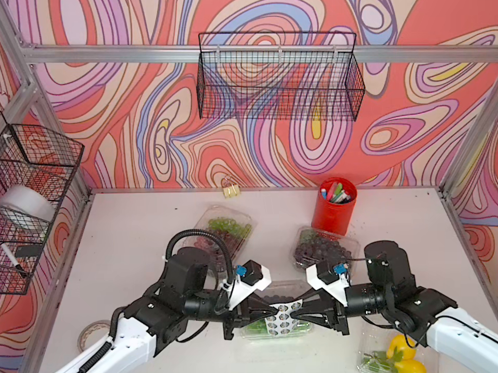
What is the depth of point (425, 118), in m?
1.09
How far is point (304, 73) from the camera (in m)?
0.98
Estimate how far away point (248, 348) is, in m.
0.91
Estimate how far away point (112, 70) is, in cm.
96.0
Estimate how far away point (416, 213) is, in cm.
121.0
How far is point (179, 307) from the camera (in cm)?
61.6
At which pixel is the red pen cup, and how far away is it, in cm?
(336, 201), 105.9 cm
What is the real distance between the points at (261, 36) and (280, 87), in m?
0.14
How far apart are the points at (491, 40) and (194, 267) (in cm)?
89.3
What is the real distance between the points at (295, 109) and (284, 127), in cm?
6.3
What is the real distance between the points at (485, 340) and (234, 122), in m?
0.81
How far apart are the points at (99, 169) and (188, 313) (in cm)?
76.4
